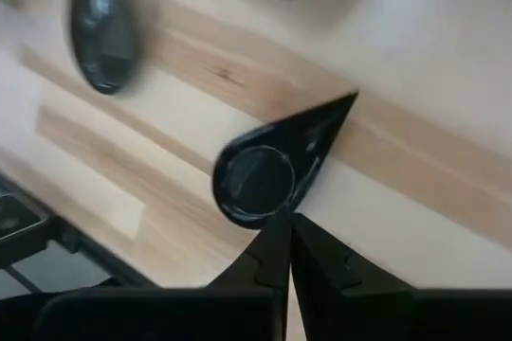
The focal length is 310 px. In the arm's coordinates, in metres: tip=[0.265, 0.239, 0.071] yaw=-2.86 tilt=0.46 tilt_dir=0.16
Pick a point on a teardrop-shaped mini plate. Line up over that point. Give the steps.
Teardrop-shaped mini plate: at (269, 162)
Spot straight below the gripper: (331, 176)
Offset right in the image ≈ -0.027 m
Offset up in the image ≈ 0.010 m
Image right, in the arm's axes = (cos(yaw), sin(yaw)) = (cos(-2.86), sin(-2.86)) = (-0.961, -0.278)
Image up, in the arm's axes = (-sin(yaw), cos(yaw)) = (0.278, -0.961)
Move = offset right × image right + offset up × image up = -0.027 × (-0.961, -0.278) + 0.010 × (0.278, -0.961) = (0.029, -0.002) m
Goal = tip + move = (0.265, 0.239) + (0.029, -0.002) = (0.294, 0.237) m
Distance to move = √(0.029² + (-0.002)²) = 0.029 m
Lined up to begin with (within 0.02 m)? 0.029 ≥ 0.02, so no
